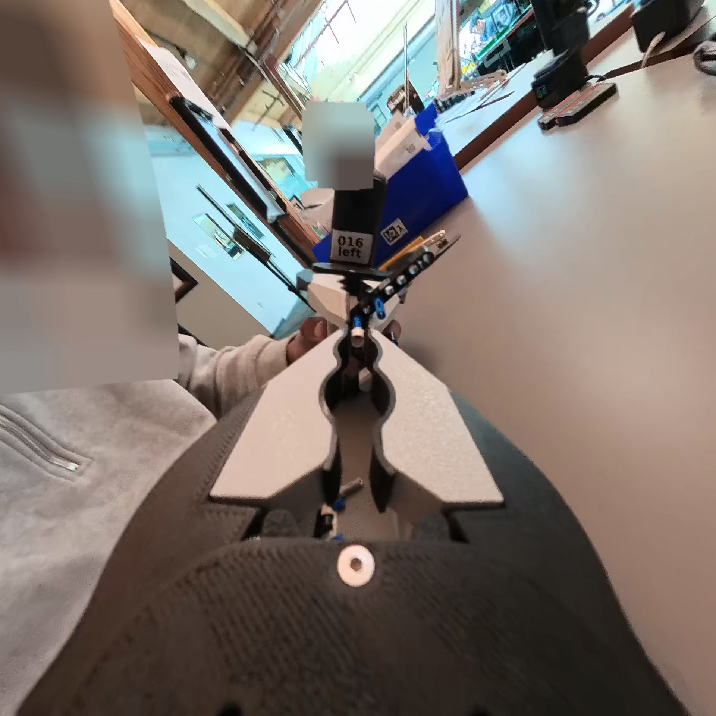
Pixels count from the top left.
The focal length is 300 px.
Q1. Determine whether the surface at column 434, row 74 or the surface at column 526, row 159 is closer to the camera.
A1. The surface at column 526, row 159.

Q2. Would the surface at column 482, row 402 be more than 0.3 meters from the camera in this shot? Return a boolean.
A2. False

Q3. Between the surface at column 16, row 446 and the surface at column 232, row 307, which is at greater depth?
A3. The surface at column 232, row 307.

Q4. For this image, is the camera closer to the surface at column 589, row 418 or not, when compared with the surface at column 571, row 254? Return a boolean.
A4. True

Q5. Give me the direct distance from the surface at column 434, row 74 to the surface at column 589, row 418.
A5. 6.622 meters.

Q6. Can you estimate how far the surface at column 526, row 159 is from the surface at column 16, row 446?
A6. 0.642 meters.

